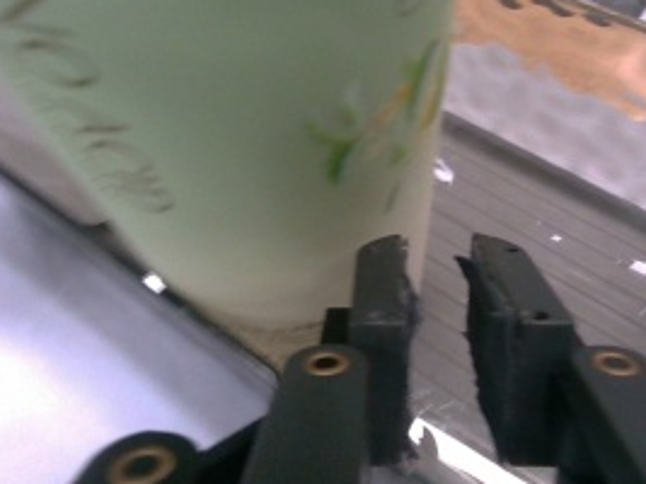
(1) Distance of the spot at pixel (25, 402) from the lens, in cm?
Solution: ~19.4cm
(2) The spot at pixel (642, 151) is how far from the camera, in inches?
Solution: ~7.3in
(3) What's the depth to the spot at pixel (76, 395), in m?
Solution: ~0.193m
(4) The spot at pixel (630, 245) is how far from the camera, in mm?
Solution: ~195mm
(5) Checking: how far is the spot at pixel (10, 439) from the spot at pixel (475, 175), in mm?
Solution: ~197mm
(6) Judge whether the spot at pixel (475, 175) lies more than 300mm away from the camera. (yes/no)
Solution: no
